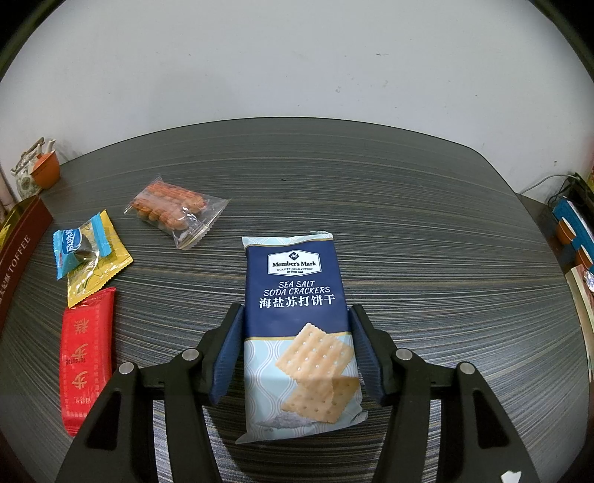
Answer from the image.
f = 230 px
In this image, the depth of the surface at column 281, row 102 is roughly 31.3 centimetres.
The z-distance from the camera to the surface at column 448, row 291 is 13.5 centimetres.
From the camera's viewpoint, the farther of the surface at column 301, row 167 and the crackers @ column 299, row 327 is the surface at column 301, row 167.
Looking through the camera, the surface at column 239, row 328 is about 9.9 centimetres away.
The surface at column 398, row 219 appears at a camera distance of 17.9 centimetres.
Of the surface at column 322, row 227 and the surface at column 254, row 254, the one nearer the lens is the surface at column 254, row 254.
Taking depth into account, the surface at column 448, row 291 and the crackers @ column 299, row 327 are 11.2 centimetres apart.
